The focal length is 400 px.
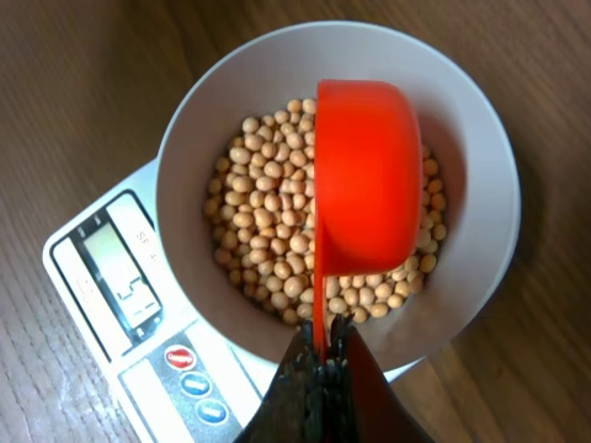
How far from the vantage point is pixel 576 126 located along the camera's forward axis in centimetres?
21.1

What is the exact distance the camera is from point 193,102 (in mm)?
142

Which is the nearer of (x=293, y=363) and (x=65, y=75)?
(x=293, y=363)

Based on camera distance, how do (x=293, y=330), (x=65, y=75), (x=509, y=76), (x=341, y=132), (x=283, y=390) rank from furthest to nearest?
(x=65, y=75) → (x=509, y=76) → (x=293, y=330) → (x=341, y=132) → (x=283, y=390)

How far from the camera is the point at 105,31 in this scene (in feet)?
0.806

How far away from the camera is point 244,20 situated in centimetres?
23.9

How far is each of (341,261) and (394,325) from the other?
2.13 inches

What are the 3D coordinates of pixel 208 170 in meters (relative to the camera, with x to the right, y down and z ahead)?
(-0.034, -0.020, 0.158)

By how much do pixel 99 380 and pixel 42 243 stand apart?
82 mm

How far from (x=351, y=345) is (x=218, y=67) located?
10.6cm

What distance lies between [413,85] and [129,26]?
18.5 centimetres

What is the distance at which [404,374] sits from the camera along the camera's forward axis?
0.652ft

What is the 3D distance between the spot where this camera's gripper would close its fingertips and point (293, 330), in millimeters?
58

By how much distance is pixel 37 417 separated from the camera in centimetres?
21.2

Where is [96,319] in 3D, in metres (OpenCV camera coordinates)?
(-0.098, 0.048, 0.202)

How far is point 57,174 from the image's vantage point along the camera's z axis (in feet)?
0.766

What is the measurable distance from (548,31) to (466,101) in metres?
0.137

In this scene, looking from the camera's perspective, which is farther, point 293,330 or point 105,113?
point 105,113

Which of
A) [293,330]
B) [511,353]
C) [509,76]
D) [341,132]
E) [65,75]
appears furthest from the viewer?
[65,75]

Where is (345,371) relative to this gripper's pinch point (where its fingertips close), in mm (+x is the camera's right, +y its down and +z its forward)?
(4, -8, -24)

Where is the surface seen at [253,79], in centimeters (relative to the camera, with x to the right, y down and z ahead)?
(-1.6, -5.4, 15.2)

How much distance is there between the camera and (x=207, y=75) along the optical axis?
140 mm

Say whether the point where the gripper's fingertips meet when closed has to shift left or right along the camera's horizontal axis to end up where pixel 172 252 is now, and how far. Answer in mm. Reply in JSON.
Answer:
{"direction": "left", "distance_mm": 45}

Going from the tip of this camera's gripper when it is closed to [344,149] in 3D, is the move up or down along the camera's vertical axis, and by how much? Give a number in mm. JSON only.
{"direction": "up", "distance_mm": 53}

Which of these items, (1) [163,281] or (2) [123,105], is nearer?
(1) [163,281]

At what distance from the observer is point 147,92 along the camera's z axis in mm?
237

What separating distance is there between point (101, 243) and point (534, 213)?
22.5cm
